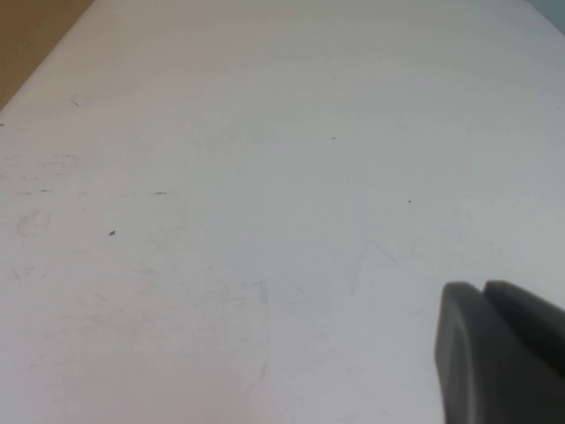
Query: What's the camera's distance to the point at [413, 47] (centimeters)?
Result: 53 cm
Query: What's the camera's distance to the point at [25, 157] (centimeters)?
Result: 39 cm
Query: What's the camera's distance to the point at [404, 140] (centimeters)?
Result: 40 cm
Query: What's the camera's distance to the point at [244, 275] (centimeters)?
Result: 30 cm
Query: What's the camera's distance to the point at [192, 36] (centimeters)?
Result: 56 cm
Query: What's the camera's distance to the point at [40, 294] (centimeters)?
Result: 29 cm
